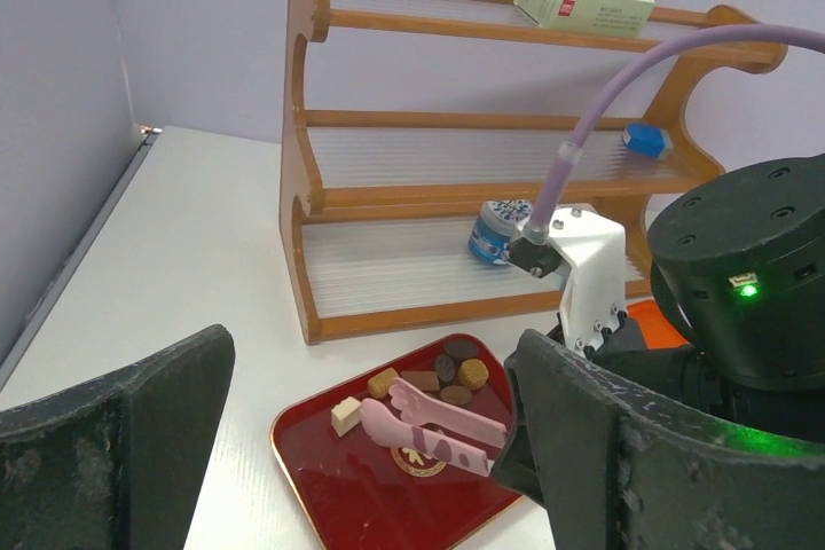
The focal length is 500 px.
The forward offset of the red tray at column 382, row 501 from the gripper's fingertips along the gripper's axis is 1.4 in.
